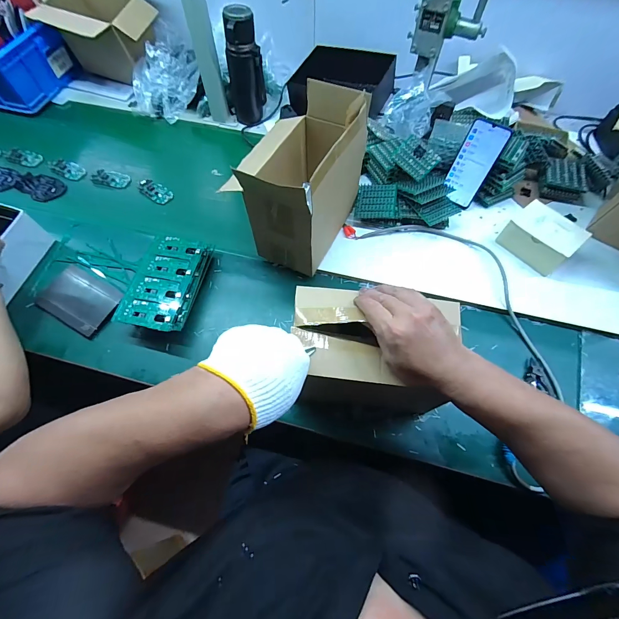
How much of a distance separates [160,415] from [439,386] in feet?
0.919

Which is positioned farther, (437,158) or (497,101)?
(497,101)

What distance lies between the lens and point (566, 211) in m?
0.744

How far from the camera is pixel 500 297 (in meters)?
0.613

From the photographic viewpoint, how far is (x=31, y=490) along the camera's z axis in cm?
25.5

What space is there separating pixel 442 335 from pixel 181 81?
95.0 centimetres

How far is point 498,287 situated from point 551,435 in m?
0.361

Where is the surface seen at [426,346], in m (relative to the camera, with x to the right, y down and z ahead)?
(0.126, 0.040, 0.349)

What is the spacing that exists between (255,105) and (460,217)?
23.68 inches

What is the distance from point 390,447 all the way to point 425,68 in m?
0.717

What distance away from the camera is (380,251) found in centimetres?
68.6

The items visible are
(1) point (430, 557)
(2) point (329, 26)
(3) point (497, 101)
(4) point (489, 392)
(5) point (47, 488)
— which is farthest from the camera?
(2) point (329, 26)

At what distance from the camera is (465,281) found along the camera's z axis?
64.5cm

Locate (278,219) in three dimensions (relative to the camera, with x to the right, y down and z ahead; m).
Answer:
(-0.051, -0.148, 0.533)

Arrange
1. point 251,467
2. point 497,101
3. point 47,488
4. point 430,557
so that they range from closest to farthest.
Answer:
point 47,488, point 430,557, point 251,467, point 497,101

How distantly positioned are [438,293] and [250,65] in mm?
698

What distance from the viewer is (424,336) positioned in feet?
1.140

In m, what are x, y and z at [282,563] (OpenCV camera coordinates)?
(-0.021, 0.195, 0.246)

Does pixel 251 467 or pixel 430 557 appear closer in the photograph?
pixel 430 557

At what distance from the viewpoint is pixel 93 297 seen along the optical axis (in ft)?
2.036

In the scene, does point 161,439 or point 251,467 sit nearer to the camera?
point 161,439

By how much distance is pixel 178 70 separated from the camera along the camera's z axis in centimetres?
86.7

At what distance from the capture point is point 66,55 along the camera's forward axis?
3.072ft
